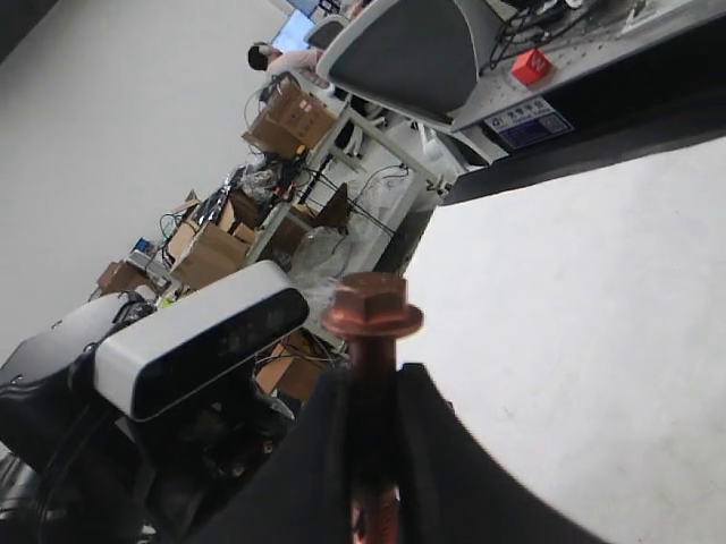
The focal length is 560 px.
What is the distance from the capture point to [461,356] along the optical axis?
59.7 centimetres

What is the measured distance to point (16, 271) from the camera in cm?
331.4

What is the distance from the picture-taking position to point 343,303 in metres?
0.100

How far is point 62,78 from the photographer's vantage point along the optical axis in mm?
3396

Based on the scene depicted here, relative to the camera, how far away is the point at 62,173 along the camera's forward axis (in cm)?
339.9

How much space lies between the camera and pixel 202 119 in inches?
143.36

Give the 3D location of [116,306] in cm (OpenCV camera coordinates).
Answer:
(-11.7, 2.8, 25.9)

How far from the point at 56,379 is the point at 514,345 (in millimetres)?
416

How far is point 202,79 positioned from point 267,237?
1.875 meters

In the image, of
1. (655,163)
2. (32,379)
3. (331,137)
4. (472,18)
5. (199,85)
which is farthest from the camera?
(199,85)

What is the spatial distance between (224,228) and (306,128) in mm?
537

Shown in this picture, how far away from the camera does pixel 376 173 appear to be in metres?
2.610

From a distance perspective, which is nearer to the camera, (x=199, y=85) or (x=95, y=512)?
(x=95, y=512)

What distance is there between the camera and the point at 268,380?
2.369 meters

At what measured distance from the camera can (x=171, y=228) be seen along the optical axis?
2.864 meters

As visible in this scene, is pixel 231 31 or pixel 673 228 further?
pixel 231 31

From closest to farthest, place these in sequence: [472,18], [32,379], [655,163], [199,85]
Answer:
[32,379]
[655,163]
[472,18]
[199,85]

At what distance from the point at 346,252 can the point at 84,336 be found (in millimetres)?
2277

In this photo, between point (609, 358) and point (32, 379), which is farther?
point (609, 358)

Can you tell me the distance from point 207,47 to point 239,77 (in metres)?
0.273

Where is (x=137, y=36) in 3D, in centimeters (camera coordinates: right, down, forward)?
(-145.4, -132.0, 350.8)

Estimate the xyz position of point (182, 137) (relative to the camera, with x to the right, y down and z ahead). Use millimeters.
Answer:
(-1213, -707, 3604)

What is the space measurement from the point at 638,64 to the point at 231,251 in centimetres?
181.6
